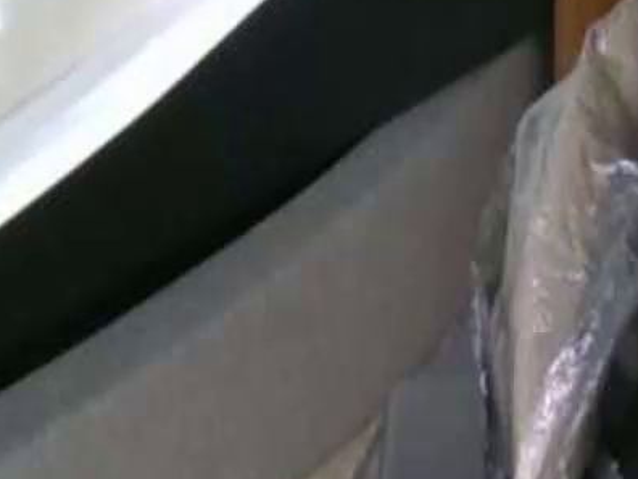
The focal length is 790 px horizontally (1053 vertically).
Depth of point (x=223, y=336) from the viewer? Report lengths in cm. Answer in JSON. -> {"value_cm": 59}
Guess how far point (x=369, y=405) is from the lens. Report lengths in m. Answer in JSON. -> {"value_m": 0.71}
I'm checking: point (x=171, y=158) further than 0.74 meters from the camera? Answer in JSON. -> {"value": false}
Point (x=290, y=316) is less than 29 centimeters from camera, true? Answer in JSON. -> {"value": false}
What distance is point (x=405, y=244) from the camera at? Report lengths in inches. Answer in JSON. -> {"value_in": 27}
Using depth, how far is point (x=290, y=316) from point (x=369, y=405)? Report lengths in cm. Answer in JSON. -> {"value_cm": 13}
